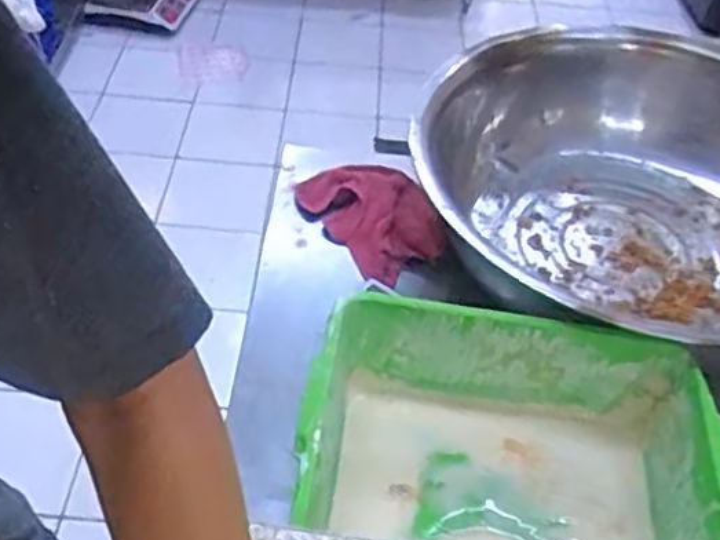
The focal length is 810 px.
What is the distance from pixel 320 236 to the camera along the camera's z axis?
3.455 ft

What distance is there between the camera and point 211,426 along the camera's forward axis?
426mm

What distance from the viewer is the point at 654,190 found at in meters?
1.168

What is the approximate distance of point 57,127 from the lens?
0.996 ft

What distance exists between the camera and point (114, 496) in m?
0.423

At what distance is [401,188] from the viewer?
1.084 m

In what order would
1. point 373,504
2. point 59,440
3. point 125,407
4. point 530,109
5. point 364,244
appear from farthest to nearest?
point 530,109, point 364,244, point 59,440, point 373,504, point 125,407

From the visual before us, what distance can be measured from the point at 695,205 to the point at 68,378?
99.2 centimetres

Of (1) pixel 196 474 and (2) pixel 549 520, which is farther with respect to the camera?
(2) pixel 549 520

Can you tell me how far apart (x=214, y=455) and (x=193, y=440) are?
1.6 centimetres

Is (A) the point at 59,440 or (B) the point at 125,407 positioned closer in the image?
(B) the point at 125,407

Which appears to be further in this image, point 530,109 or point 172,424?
point 530,109

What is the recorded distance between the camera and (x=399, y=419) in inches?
32.91

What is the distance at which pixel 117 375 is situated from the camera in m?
0.368

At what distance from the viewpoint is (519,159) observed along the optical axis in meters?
1.173

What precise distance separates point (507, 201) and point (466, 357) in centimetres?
36.6

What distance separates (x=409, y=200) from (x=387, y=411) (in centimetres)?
33.2

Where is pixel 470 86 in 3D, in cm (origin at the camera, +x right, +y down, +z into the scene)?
(14.9, -24.9, 113.4)

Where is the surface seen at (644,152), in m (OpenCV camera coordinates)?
(0.408, -0.167, 1.196)

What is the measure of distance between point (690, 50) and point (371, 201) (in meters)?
0.509

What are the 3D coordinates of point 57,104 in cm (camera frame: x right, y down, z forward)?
(-11.1, -6.0, 29.8)

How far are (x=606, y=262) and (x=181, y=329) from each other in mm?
803

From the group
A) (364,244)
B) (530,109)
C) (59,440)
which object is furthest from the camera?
(530,109)
